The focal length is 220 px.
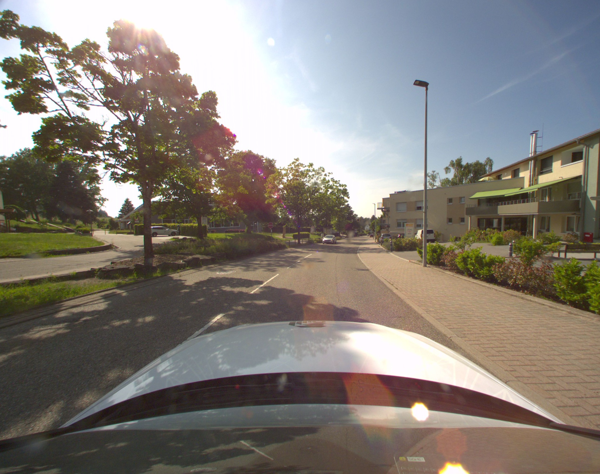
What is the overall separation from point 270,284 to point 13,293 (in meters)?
6.19

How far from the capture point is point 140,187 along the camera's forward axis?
11.2m

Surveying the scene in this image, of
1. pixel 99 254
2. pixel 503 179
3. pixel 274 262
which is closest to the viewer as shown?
pixel 274 262

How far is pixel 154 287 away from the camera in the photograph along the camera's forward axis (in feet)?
22.0

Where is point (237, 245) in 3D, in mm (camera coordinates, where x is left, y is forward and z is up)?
(4322, 14521, -613)

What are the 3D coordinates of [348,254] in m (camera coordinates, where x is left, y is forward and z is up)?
(-3.44, 17.27, -1.46)

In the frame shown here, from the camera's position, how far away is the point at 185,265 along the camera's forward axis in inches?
387

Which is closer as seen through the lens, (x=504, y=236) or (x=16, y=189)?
(x=504, y=236)

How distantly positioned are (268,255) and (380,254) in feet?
27.9

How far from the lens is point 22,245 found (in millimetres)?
14675

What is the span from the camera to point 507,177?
29.9 meters

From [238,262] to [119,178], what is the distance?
653cm

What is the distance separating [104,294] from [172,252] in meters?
7.84

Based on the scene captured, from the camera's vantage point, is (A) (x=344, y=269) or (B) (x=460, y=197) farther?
(B) (x=460, y=197)

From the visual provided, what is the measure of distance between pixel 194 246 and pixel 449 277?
1237cm

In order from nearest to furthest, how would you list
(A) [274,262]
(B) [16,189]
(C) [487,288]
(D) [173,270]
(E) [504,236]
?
(C) [487,288]
(D) [173,270]
(A) [274,262]
(E) [504,236]
(B) [16,189]

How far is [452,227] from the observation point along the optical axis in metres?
33.1

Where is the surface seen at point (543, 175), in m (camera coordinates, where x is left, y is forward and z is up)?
(-24.96, 23.42, 6.19)

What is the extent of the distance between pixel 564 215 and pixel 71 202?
11277 centimetres

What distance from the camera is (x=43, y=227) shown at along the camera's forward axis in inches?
1902

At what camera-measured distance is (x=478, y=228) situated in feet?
98.8

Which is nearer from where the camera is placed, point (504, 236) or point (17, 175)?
point (504, 236)

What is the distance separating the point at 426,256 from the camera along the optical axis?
9.73 m
